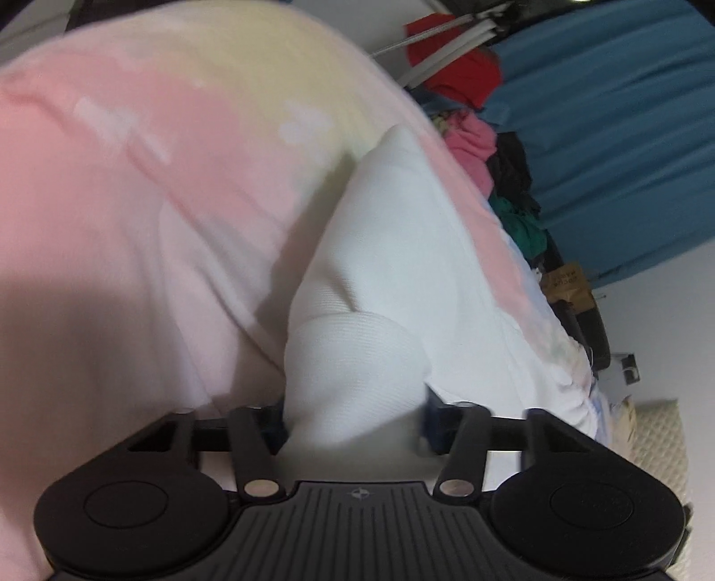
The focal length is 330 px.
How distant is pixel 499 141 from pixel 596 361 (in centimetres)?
128.9

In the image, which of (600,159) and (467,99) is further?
(600,159)

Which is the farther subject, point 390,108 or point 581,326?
point 581,326

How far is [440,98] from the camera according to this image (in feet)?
4.02

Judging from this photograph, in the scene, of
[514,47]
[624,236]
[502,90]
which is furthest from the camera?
[624,236]

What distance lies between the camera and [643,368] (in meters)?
1.35

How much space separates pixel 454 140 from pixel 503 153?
314mm

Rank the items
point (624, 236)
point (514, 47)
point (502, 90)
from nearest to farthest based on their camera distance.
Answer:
1. point (514, 47)
2. point (502, 90)
3. point (624, 236)

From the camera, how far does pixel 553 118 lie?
126.1cm

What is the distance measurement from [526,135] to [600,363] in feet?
4.26

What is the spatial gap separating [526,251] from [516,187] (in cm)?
29.6

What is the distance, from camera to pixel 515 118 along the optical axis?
4.379 feet

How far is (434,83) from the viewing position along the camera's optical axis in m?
1.09

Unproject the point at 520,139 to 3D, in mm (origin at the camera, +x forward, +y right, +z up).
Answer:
(1415, 841, 908)

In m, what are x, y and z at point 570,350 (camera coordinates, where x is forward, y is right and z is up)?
(0.855, 0.635, -0.105)

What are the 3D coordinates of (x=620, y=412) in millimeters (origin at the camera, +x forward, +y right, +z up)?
(1170, 1229, -456)

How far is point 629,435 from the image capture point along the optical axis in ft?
3.60

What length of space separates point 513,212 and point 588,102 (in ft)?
2.59

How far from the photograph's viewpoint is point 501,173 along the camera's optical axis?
131.2cm

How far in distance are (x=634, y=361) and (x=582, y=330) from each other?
0.39 m

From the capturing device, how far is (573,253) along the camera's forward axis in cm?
175.7

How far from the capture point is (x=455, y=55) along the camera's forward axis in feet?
3.13
